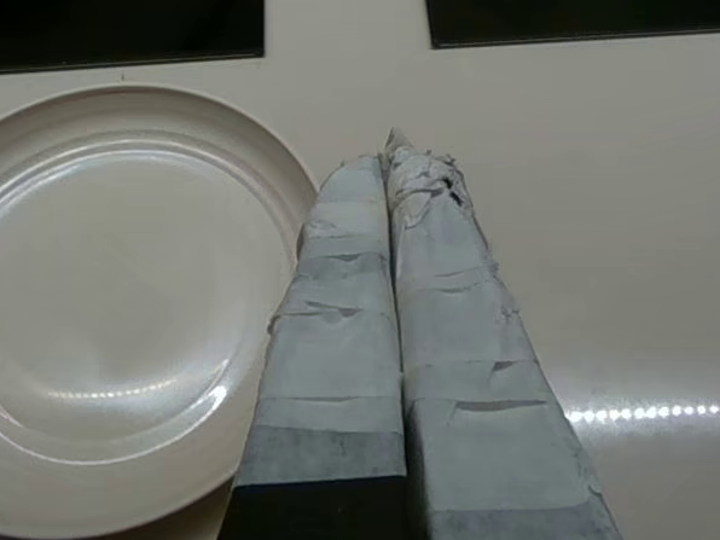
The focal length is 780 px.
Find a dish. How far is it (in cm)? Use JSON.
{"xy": [80, 263], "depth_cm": 34.2}
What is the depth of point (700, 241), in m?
0.342
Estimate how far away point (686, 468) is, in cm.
29.3
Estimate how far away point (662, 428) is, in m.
0.302
